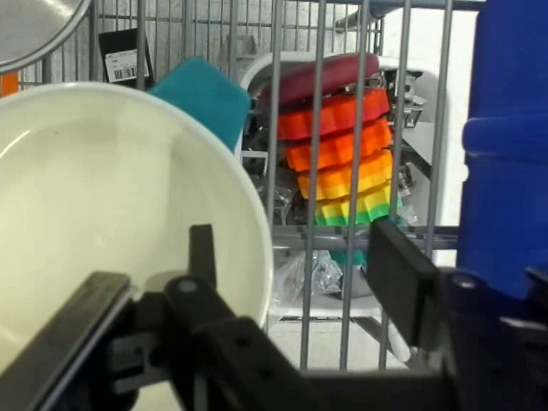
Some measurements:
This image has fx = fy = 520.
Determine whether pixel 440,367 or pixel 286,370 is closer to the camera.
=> pixel 286,370
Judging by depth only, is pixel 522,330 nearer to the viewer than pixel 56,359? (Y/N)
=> N
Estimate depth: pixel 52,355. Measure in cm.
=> 9.4 centimetres
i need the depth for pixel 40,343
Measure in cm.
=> 9.7 centimetres
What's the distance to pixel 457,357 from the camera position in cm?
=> 9.7 centimetres
